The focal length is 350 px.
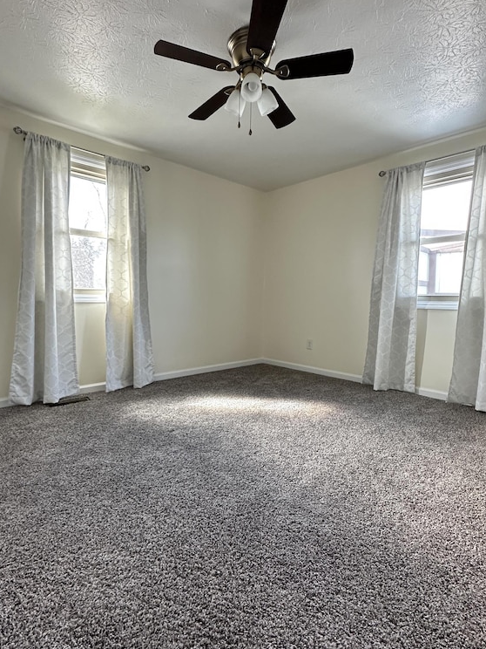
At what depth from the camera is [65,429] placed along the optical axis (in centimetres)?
236

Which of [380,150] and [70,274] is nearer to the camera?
[70,274]

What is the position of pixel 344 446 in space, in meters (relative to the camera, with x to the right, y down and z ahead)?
(0.63, 0.76, 2.20)

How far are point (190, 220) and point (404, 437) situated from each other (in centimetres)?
313

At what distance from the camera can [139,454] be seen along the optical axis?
2.00 m

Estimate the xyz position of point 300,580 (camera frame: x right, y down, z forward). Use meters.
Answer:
(0.18, 0.82, 1.13)

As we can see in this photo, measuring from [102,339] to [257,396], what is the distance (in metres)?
1.63

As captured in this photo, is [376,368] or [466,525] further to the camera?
[376,368]

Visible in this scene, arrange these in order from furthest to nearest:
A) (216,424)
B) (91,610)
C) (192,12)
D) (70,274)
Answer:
(70,274), (216,424), (192,12), (91,610)

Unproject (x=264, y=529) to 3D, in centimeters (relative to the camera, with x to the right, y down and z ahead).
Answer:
(8, 80, 138)

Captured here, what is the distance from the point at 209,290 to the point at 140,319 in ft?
3.74

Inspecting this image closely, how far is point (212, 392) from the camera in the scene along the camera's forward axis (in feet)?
11.2

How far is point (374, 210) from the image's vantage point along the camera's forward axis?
12.6 feet

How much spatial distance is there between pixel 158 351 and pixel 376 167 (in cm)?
313

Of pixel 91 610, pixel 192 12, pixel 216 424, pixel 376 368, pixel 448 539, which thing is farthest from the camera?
pixel 376 368

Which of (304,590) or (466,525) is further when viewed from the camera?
(466,525)

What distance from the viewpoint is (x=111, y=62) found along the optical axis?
2191 millimetres

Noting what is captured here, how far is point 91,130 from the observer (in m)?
3.16

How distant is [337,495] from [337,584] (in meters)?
0.54

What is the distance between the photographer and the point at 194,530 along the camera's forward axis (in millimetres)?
1353

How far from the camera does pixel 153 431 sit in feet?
7.79

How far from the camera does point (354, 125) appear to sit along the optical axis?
3.05 m

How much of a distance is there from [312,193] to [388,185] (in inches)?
41.6
